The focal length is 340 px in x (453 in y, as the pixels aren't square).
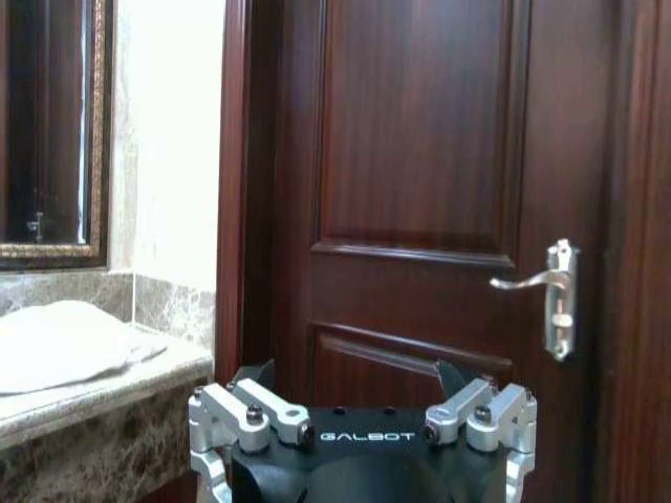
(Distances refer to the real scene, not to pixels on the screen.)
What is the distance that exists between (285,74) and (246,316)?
0.472 meters

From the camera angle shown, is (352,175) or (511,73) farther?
(352,175)

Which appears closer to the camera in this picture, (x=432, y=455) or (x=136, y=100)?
(x=432, y=455)

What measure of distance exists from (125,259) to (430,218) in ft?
2.896

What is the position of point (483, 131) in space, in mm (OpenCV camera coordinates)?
(271, -173, 643)

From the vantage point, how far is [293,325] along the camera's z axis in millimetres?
862

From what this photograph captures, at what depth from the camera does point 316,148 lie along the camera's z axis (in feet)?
2.729

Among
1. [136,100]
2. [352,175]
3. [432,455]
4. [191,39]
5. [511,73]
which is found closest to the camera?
[432,455]

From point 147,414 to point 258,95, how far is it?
1.942 ft

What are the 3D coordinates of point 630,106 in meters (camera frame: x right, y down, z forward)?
(0.386, -0.146, 0.453)

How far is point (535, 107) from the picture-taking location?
0.600 metres

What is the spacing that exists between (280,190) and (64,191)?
1.876 feet

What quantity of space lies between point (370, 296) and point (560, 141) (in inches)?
16.27

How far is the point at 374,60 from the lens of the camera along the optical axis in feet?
2.492

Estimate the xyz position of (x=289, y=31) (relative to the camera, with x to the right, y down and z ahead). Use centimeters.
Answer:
(-12.9, -42.8, 87.7)

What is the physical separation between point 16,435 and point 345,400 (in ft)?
1.898

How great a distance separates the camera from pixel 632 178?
17.61 inches

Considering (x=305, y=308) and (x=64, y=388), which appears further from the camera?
(x=305, y=308)

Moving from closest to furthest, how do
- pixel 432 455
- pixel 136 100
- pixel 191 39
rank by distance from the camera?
pixel 432 455, pixel 191 39, pixel 136 100

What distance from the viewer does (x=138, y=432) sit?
707mm

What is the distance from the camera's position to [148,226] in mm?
1010

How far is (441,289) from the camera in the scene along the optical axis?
679mm

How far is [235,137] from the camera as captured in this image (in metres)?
0.804
